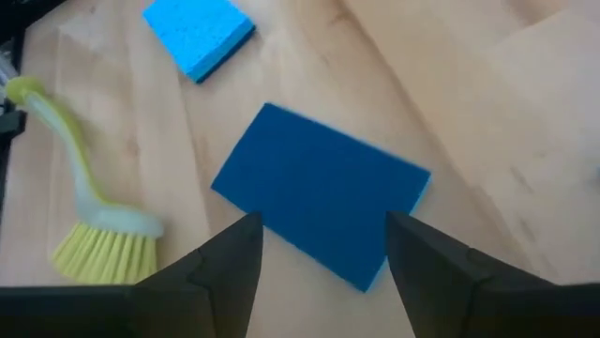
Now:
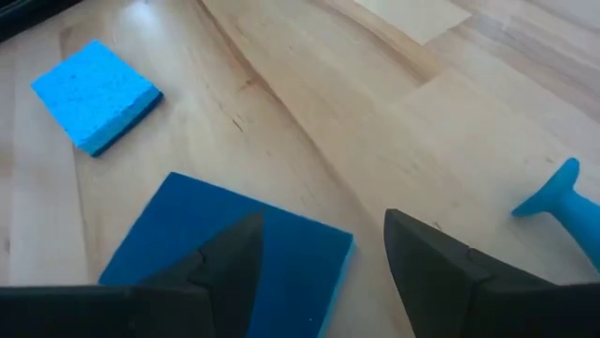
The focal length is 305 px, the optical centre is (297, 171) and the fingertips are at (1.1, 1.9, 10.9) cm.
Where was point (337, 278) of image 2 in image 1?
[412, 208]
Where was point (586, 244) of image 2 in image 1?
out of view
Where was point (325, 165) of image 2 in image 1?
[409, 105]
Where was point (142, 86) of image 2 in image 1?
[238, 19]
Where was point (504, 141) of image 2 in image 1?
out of view
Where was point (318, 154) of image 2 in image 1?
[402, 93]
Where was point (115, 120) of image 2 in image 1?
[215, 51]
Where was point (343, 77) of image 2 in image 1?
[439, 14]
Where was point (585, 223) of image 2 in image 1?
out of view
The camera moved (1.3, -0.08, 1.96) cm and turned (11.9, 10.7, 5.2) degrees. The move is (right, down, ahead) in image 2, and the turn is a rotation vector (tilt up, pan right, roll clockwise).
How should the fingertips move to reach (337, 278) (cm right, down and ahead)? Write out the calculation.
Match in image 1: (412, 208)
Lens distortion: small, but the parallax is too slight for a reliable depth
Estimated depth: about 12.0 cm
Right of the camera = (x - centre x) * depth / focal length = (337 - 297) * 12.0 / 305 = 1.6 cm
Down from the camera = (y - centre y) * depth / focal length = (278 - 171) * 12.0 / 305 = 4.2 cm
From the fingertips = (right, down, depth) - fingertips = (1.6, 4.2, 12.0) - (1.1, 1.9, 10.9) = (0.5, 2.3, 1.1) cm
Is that point where the fingertips would close? no
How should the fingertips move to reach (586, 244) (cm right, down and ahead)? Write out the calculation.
Match in image 1: out of view, so can't triangulate
Estimated depth: about 10.4 cm
Right of the camera = (x - centre x) * depth / focal length = (586 - 297) * 10.4 / 305 = 9.9 cm
Down from the camera = (y - centre y) * depth / focal length = (244 - 171) * 10.4 / 305 = 2.5 cm
From the fingertips = (right, down, depth) - fingertips = (9.9, 2.5, 10.4) - (1.1, 1.9, 10.9) = (8.8, 0.6, -0.5) cm
Is that point where the fingertips would close? no
